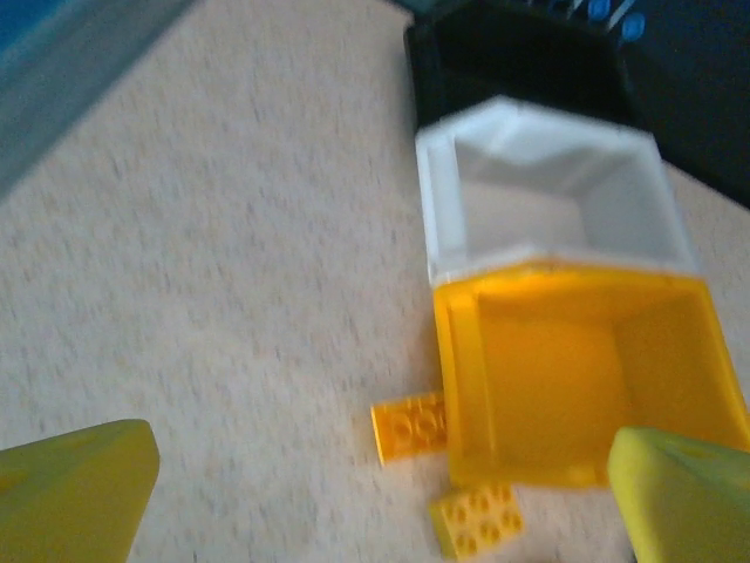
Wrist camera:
- 5 cm: is the yellow lego at 410,425 wider than that? True or false?
- false
- So how far away from us is the yellow lego at 410,425 in this picture?
- The depth is 26.4 cm.
- Give an estimate of the distance between the yellow container at 560,354 and the yellow lego at 410,425.
- About 14.3 cm.
